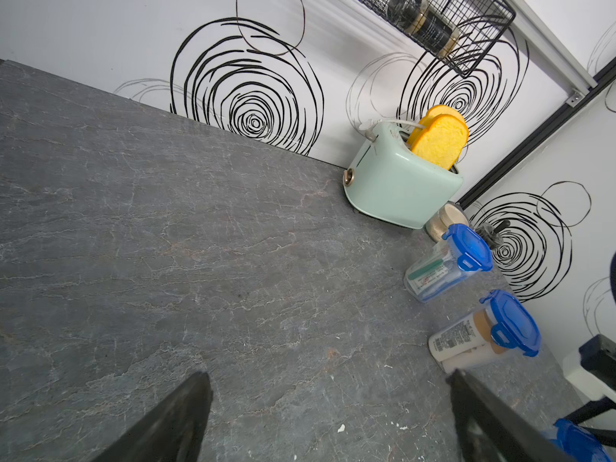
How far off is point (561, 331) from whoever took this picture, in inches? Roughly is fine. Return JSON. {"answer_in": 24}
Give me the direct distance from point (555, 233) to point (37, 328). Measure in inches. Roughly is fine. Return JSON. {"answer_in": 40}
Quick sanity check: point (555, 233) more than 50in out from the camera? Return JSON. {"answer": false}
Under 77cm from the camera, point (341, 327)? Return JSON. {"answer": true}
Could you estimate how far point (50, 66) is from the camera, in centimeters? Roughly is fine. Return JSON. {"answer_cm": 47}
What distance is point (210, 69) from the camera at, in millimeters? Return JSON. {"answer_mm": 510}
